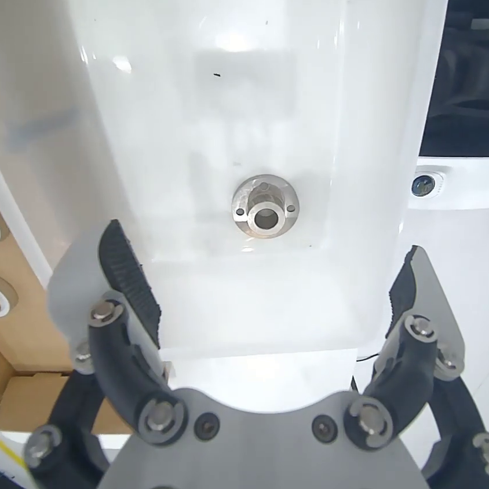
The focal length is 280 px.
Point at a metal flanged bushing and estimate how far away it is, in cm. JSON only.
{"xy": [265, 207], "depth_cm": 21.0}
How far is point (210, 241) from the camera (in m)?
0.251
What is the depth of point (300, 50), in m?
0.179
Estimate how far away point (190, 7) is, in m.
0.164
